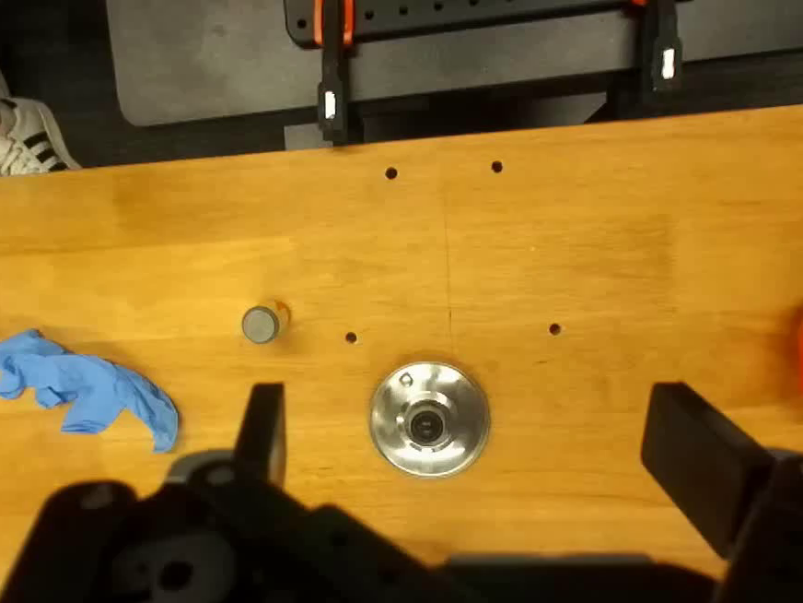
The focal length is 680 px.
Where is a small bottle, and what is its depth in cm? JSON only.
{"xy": [268, 316], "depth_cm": 49.9}
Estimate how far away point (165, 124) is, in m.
0.558
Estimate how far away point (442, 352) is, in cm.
53.9
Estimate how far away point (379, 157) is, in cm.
52.6
